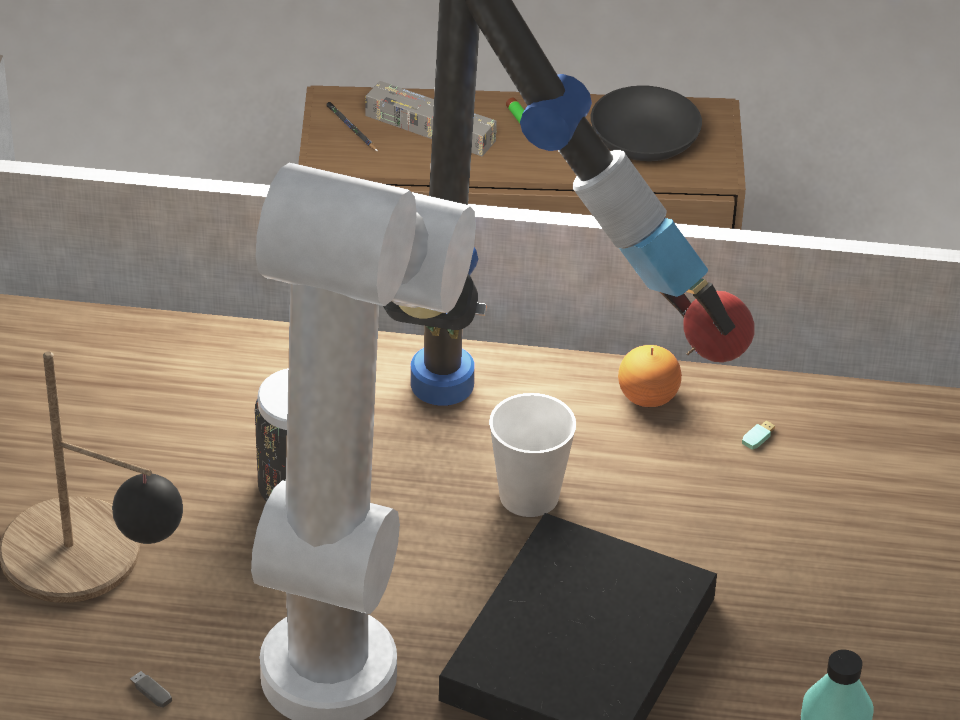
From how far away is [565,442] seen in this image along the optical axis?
2.82 metres

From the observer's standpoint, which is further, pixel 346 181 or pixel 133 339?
pixel 133 339

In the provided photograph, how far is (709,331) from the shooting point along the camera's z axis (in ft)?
9.14

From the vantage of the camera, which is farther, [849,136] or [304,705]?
[849,136]

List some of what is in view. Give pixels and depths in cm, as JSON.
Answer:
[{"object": "ball", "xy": [147, 508], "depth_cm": 263.4}, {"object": "box", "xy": [578, 630], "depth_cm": 272.4}]

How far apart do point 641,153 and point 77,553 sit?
1.30 meters

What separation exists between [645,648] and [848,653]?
0.883 feet

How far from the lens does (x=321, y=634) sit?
262.5cm

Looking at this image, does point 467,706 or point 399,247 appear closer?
point 399,247

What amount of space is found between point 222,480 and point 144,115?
1870 mm

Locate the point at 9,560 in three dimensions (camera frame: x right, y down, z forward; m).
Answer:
(-0.468, 0.199, 2.809)

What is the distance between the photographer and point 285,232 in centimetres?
235.6

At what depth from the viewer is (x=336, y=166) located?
153.06 inches

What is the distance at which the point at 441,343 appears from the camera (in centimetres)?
296.2

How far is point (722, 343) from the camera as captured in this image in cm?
278.8

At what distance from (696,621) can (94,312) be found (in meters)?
0.79

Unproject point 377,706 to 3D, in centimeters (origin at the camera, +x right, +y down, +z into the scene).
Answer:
(-9.7, 32.9, 268.4)

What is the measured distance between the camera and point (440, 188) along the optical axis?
282.2cm
